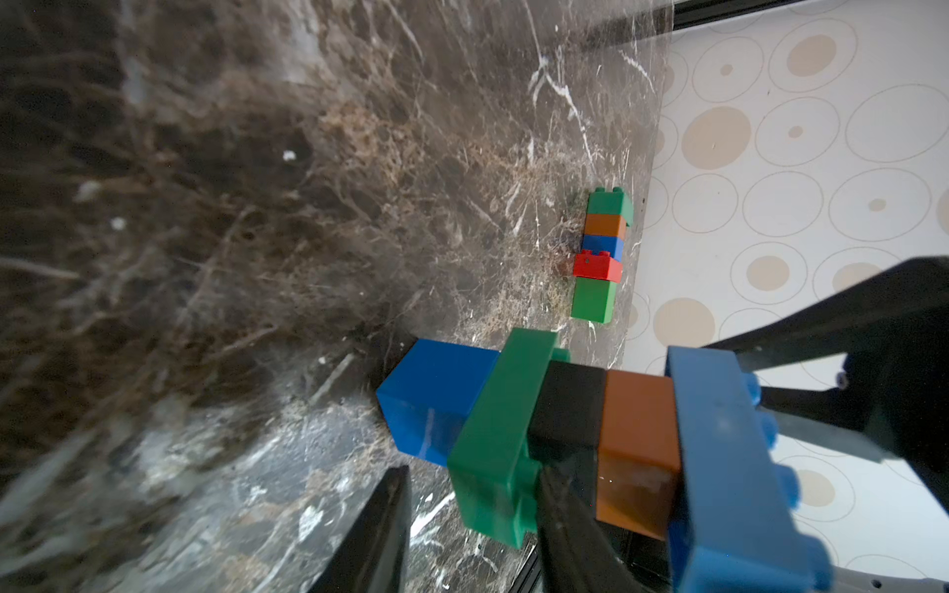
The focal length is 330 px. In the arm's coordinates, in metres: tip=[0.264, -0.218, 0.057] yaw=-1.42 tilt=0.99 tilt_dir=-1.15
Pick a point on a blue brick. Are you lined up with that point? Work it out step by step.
Blue brick: at (426, 394)
Spot straight below the gripper: (470, 484)
Error right in the picture ≈ 0.015 m (as if seen from straight overhead; perspective puts the point's pixel left of the landing spot)
Error up in the picture ≈ 0.011 m
Picture right, in the arm's axes = (cos(yaw), sin(yaw)) = (cos(-1.42), sin(-1.42)) = (0.150, -0.989)
Picture up, in the arm's axes = (-sin(yaw), cos(yaw)) = (0.989, 0.150)
Move = error right · picture right + error up · picture up = 0.015 · (0.150, -0.989) + 0.011 · (0.989, 0.150) = (0.013, -0.013) m
Target = tip + move = (0.264, -0.218) + (0.013, -0.013) = (0.277, -0.231) m
Distance to move = √(0.013² + (-0.013)²) = 0.018 m
Lined up (within 0.02 m)? 0.018 < 0.02, so yes
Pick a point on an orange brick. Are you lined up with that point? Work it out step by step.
Orange brick: at (640, 462)
Spot straight below the gripper: (470, 484)
Error right in the picture ≈ 0.020 m
Error up in the picture ≈ 0.012 m
Picture right, in the arm's axes = (cos(yaw), sin(yaw)) = (cos(-1.42), sin(-1.42)) = (0.150, -0.989)
Picture up, in the arm's axes = (-sin(yaw), cos(yaw)) = (0.989, 0.150)
Move = error right · picture right + error up · picture up = 0.020 · (0.150, -0.989) + 0.012 · (0.989, 0.150) = (0.015, -0.018) m
Target = tip + move = (0.264, -0.218) + (0.015, -0.018) = (0.279, -0.236) m
Distance to move = √(0.015² + (-0.018)²) = 0.023 m
Lined up (within 0.02 m)? 0.023 ≥ 0.02, so no
